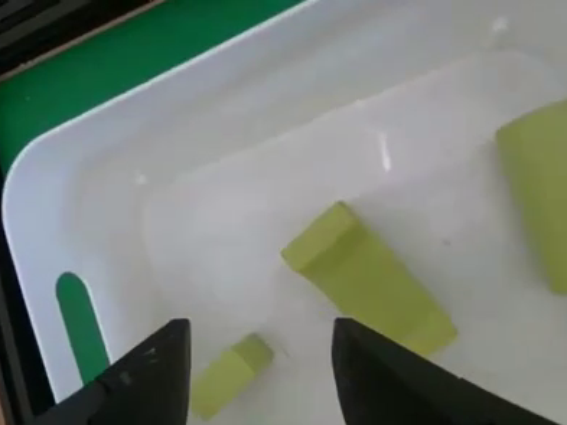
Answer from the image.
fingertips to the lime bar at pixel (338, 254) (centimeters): 7.5
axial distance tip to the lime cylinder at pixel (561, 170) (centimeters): 5.3
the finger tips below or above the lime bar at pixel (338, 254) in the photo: below
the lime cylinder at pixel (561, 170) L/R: right
